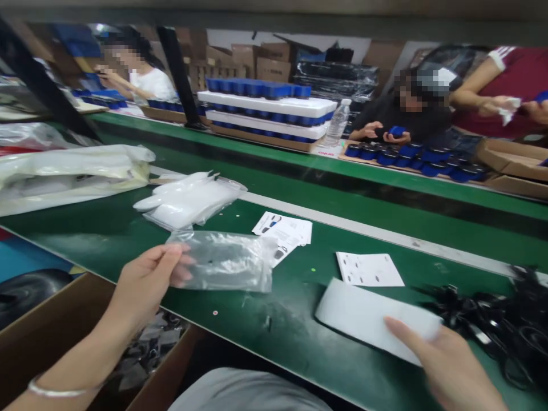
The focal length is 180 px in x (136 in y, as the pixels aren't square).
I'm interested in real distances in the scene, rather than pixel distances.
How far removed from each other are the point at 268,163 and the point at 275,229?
0.712 metres

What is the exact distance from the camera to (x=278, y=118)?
2.314 feet

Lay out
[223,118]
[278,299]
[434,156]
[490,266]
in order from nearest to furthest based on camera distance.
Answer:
1. [278,299]
2. [490,266]
3. [434,156]
4. [223,118]

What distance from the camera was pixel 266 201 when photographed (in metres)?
0.473

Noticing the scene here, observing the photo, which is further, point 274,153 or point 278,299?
point 274,153

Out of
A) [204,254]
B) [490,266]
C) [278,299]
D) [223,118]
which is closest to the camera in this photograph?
[204,254]

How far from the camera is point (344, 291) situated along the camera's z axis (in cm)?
24.3

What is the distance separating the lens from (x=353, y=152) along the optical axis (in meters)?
0.718

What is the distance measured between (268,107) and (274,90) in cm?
9.1

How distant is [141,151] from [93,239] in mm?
325

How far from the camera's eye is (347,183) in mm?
1052

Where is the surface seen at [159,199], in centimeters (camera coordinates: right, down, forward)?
(-23.4, -1.7, 37.4)

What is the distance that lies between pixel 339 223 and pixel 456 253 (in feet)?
0.828

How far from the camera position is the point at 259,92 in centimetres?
66.5

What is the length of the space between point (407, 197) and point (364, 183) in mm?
354

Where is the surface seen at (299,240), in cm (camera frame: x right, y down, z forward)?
(5.2, 9.3, 35.4)

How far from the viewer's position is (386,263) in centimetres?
32.8

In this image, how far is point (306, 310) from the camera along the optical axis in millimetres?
272

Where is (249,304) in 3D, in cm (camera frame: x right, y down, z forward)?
(-3.7, 20.1, 27.6)

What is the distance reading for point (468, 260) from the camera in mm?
348

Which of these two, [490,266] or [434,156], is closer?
[490,266]

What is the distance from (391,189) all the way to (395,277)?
102.6 cm

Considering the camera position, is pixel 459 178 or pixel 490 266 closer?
pixel 490 266
